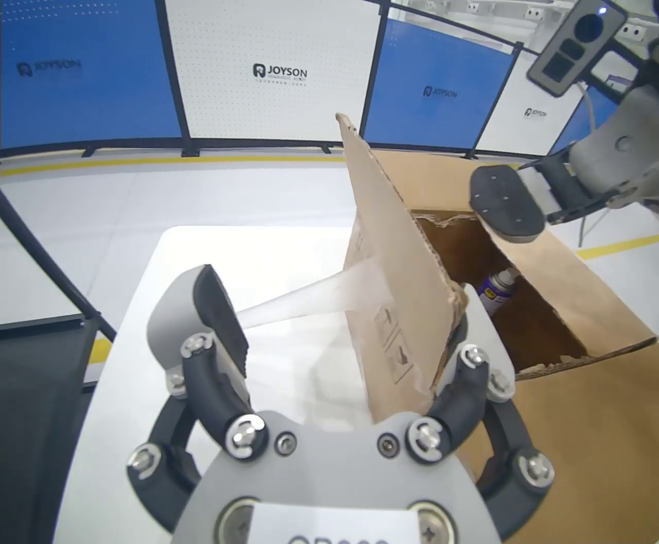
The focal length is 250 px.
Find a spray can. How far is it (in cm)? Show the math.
Position in the image: (496, 290)
Edges: (486, 277), (508, 298)
Size in the image = √((508 − 486)² + (298 − 277)²) = 30 px
Actual size ≈ 4.3 cm
Distance = focal length × actual size ÷ size in the image = 250 × 4.3 ÷ 30 = 35.8 cm
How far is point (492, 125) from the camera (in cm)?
235.5
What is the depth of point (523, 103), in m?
2.241
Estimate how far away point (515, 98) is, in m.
2.195
